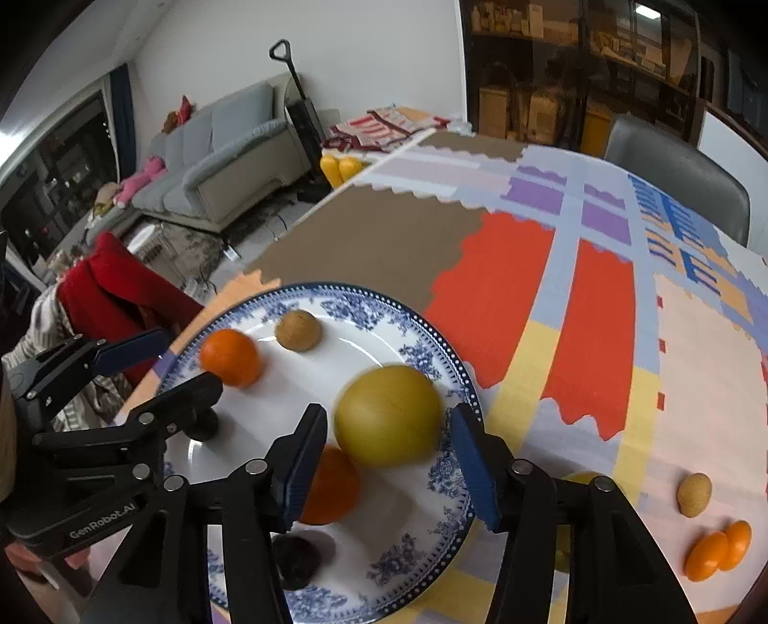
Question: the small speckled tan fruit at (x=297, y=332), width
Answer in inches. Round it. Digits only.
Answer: 1

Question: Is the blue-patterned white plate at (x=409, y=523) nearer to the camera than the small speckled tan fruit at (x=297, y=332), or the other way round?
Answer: blue-patterned white plate

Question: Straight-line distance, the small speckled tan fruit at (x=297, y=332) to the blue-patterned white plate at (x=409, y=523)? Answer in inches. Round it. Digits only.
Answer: 5

